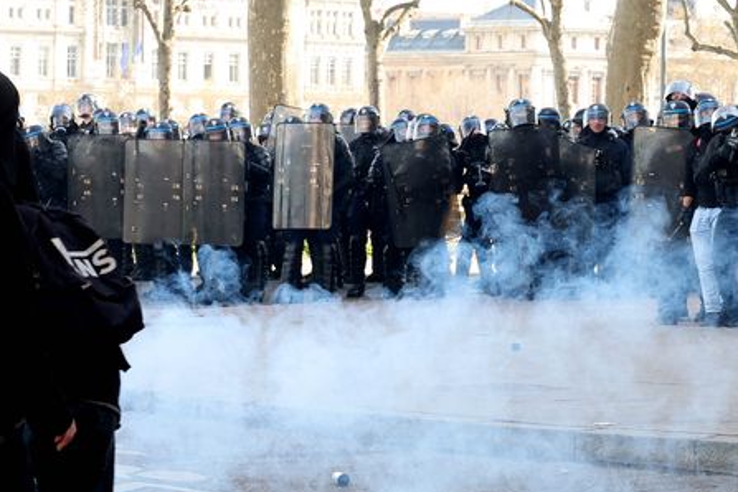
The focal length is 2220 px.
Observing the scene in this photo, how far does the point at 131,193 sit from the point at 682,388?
10624 millimetres

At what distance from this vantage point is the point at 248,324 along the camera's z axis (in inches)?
712

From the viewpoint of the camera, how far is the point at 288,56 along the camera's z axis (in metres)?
28.4

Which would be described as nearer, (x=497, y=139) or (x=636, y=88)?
(x=497, y=139)

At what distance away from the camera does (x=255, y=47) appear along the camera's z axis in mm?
28402

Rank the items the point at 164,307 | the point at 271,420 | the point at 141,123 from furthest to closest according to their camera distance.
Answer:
the point at 141,123 → the point at 164,307 → the point at 271,420

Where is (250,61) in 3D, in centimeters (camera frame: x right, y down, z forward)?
(-154, -238, 2867)

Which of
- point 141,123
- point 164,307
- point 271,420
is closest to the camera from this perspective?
point 271,420

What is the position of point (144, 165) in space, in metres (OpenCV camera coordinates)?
(-2.30, -0.82, 22.71)

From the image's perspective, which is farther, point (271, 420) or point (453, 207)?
point (453, 207)

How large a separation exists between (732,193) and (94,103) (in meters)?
10.1

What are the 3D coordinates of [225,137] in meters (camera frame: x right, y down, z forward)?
(-1.47, -1.11, 22.74)

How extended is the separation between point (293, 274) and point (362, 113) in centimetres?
218

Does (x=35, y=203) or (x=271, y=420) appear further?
(x=271, y=420)

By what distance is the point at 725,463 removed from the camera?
34.5 feet

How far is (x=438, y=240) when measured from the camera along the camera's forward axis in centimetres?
2199

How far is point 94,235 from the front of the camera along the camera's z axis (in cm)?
585

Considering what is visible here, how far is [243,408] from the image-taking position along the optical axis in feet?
40.1

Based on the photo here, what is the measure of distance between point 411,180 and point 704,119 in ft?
14.3

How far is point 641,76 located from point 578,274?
29.2ft

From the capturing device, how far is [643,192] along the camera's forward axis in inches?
748

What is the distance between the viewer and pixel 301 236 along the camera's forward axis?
72.8ft

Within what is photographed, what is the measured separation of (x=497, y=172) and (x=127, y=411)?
8.72 meters
